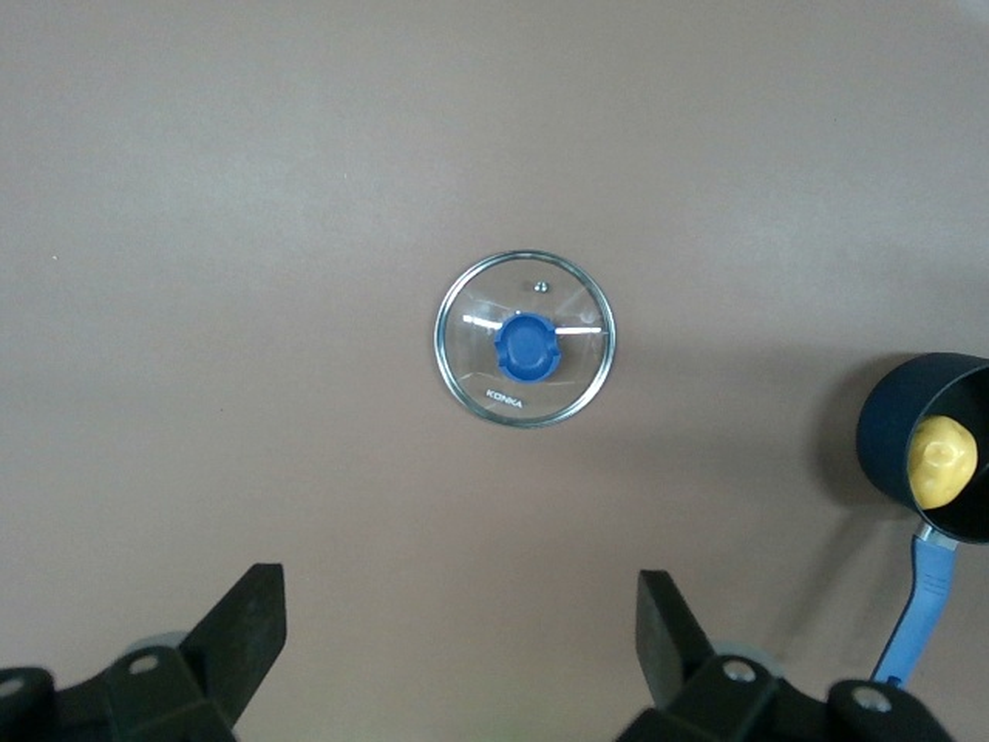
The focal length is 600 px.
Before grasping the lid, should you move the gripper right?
Yes
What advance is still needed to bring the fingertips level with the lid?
~14.6 in
